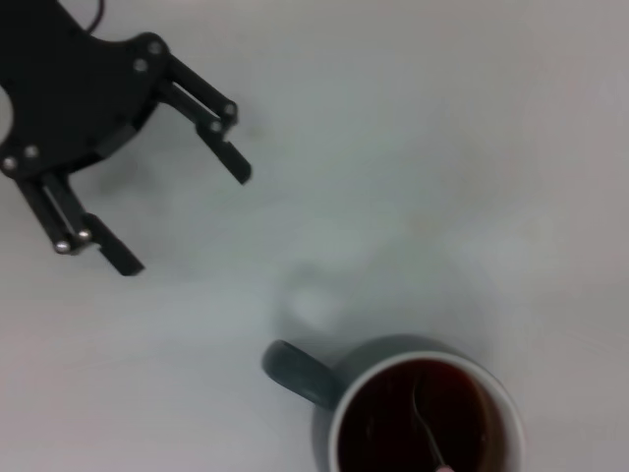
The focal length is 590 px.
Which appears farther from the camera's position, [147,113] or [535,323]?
[535,323]

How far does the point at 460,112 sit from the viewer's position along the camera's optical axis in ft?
1.157

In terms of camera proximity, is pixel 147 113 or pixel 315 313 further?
pixel 315 313

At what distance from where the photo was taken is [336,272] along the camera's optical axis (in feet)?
1.100

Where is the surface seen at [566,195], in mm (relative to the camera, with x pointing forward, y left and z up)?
(345, -141, 24)

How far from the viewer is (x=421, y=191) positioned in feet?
1.129

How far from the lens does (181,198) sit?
34.1 cm

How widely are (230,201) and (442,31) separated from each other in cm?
16.3

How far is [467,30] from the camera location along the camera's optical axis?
0.362 metres

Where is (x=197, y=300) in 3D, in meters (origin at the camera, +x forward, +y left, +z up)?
(0.331, 0.069, -0.035)

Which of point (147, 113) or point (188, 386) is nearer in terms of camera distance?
point (147, 113)

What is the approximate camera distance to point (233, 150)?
0.285 m

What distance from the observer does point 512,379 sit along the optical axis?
0.328m

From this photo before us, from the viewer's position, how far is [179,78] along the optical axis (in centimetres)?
27.2

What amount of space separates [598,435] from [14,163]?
1.045ft

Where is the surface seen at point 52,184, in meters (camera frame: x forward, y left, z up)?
(0.260, 0.116, 0.023)

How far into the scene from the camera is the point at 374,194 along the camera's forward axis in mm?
343

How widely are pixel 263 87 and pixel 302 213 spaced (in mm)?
80

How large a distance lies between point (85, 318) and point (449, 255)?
205mm

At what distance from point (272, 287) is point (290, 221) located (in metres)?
0.039

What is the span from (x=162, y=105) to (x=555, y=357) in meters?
0.265
